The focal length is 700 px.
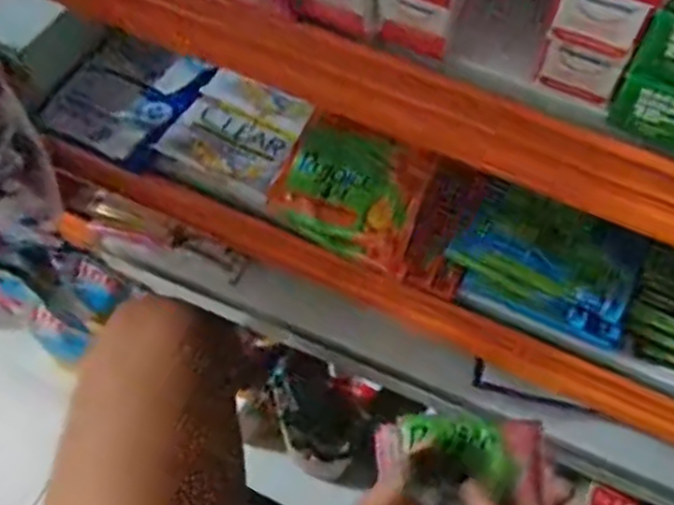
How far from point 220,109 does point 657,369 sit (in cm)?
34.0

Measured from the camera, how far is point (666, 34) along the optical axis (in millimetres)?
231

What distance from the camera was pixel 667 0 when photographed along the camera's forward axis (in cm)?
22.2

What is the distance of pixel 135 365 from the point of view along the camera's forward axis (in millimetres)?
467

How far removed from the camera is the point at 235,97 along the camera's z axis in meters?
0.511

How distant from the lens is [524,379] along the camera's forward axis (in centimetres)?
54.0

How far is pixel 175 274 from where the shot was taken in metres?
0.648

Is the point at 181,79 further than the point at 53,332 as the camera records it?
No

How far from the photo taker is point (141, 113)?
1.661 ft

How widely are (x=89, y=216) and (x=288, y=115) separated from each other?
25.6cm

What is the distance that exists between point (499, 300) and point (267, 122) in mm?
203

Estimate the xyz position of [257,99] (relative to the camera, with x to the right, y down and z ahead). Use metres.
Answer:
(-0.057, -0.110, 0.509)

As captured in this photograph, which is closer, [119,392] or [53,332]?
[119,392]

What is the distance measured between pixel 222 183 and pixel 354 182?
8.8 cm

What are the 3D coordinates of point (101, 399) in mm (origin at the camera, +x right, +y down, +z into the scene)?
(-151, 95, 459)

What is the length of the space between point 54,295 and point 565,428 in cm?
64.9

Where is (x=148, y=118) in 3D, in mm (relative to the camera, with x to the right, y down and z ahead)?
(-134, -96, 505)

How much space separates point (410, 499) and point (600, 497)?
0.341 meters

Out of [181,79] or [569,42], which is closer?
[569,42]

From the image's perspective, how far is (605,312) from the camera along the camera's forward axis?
0.403 meters

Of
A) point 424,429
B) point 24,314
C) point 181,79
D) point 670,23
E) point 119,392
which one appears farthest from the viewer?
point 24,314

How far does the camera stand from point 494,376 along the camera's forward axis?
55.6cm

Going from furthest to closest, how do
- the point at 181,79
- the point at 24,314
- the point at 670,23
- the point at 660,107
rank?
the point at 24,314 → the point at 181,79 → the point at 660,107 → the point at 670,23
